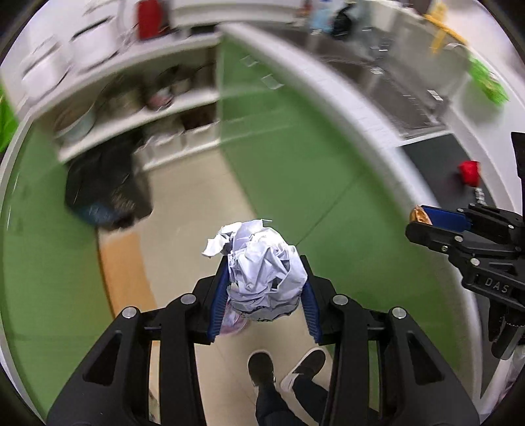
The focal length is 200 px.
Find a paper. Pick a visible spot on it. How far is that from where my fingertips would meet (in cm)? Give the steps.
Where the fingertips would meet: pixel (261, 264), depth ≈ 13.1 cm
Paper: pixel (266, 271), depth ≈ 9.3 cm
Ahead = object depth − fingertip depth = 9.3 − 13.1 = -3.8 cm
Right of the fingertips ≈ 0.3 cm
Down from the fingertips ≈ -0.6 cm
Straight-line distance = √(ahead² + right² + down²) = √((-3.8)² + 0.3² + (-0.6)²) = 3.9 cm
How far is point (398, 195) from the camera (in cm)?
24.8
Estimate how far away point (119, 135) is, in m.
0.801
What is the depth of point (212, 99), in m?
0.897
